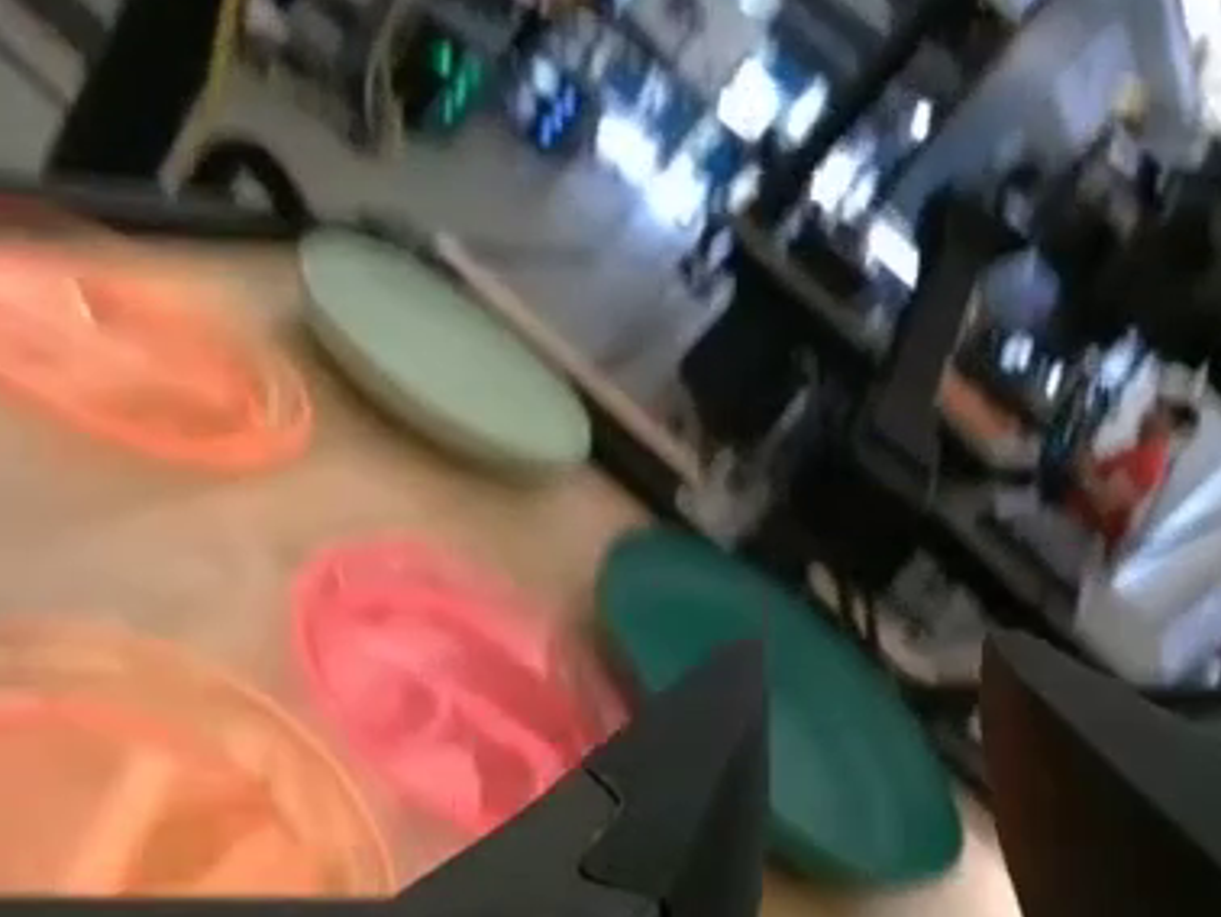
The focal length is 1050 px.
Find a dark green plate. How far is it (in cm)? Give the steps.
Pixel: (867, 831)
Edge pixels: (641, 533), (926, 880)
Apparent span = √((926 - 641)² + (880 - 533)²) = 449 px
True span ≈ 23.4 cm
Distance from the camera = focal length · true span / apparent span = 1050 · 23.4 / 449 = 54.7 cm
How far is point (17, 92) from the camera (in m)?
2.56
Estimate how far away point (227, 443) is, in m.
0.45
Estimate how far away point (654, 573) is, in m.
0.58
